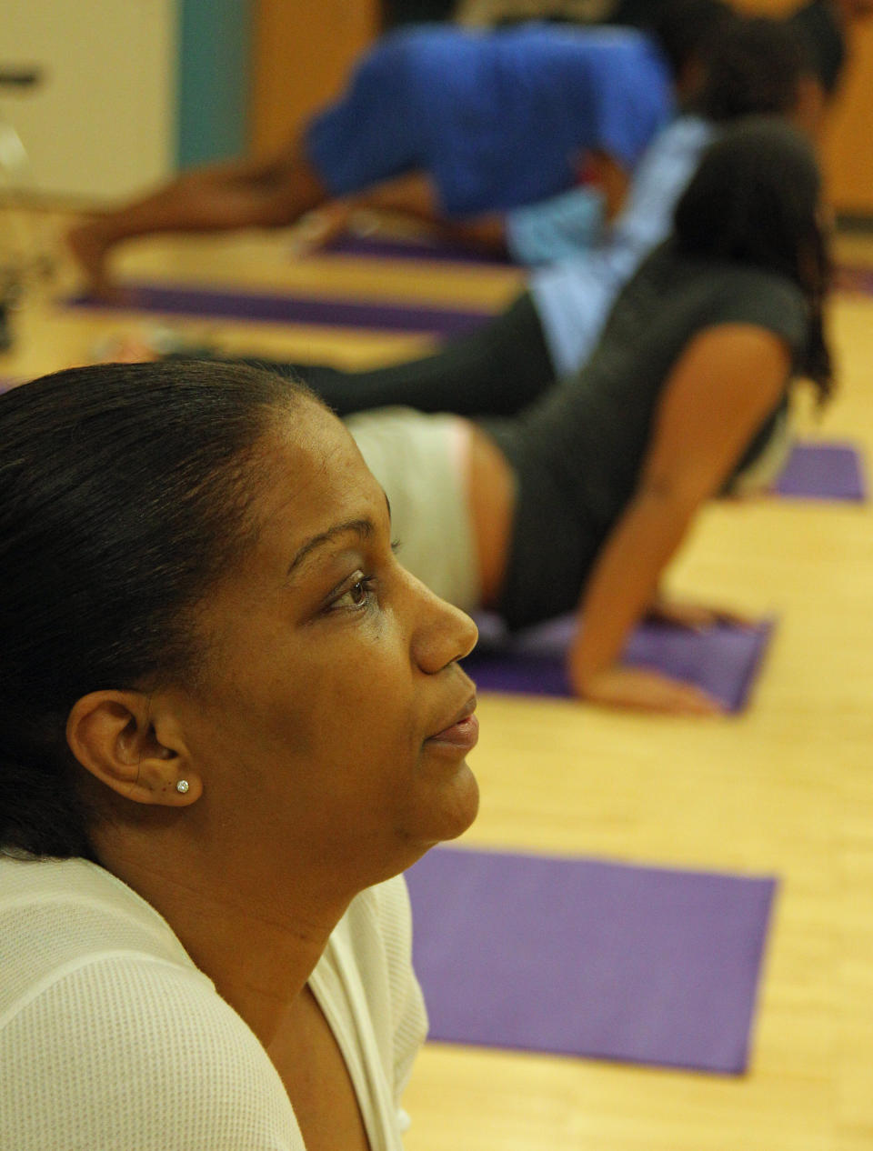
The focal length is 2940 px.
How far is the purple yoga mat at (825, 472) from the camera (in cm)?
713.1
